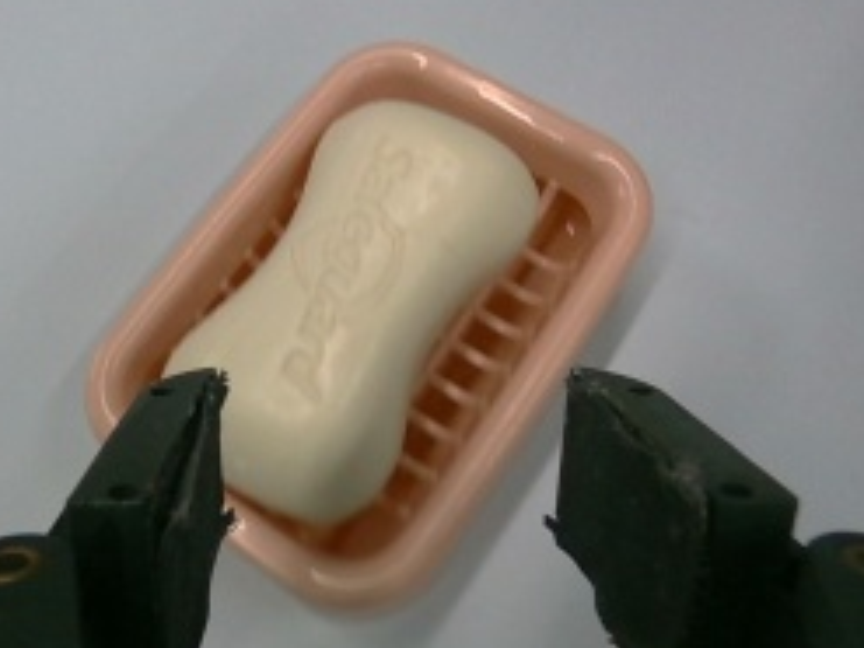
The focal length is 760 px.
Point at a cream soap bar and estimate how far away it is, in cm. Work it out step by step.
Position in the image: (407, 232)
Edge pixels: (233, 486), (471, 128)
Apparent size = √((471 - 233)² + (486 - 128)²) = 430 px
Actual size ≈ 9.5 cm
Distance from the camera = focal length × actual size / apparent size = 760 × 9.5 / 430 = 16.8 cm
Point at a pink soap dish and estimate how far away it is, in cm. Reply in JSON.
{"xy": [355, 565], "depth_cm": 15.5}
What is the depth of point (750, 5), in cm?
22.4
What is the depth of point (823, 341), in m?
0.19
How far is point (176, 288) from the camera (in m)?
0.17
